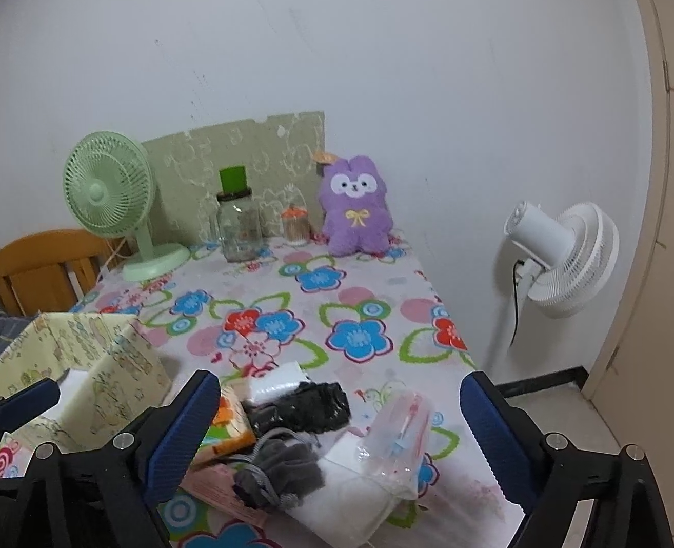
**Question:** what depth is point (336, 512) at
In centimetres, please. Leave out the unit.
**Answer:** 17.0

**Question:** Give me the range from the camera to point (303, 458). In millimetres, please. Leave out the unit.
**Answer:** 198

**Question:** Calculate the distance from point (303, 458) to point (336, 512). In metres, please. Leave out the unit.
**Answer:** 0.047

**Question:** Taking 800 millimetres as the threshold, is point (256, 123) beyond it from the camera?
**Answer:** no

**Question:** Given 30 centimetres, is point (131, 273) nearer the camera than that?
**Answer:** no

